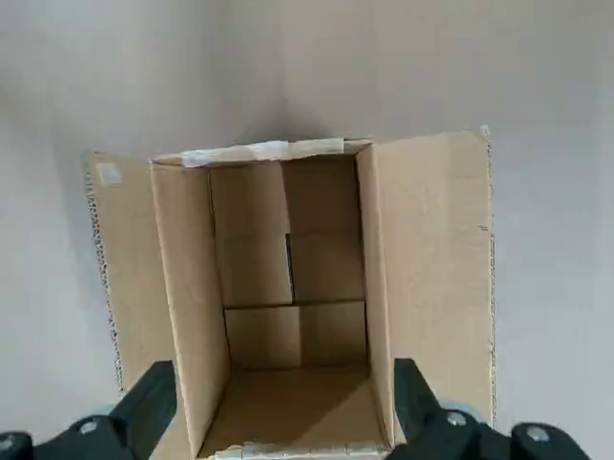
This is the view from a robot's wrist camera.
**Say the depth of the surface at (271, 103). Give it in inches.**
Around 21.8in.

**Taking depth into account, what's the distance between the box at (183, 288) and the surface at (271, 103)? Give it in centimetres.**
Just about 29.9cm.

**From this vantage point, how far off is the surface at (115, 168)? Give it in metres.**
0.305m from the camera.

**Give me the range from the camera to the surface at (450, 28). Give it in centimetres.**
Depth: 52.8cm.

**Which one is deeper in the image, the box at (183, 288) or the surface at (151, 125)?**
The surface at (151, 125) is the farther one.

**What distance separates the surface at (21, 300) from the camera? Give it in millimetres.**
It's 612mm away.

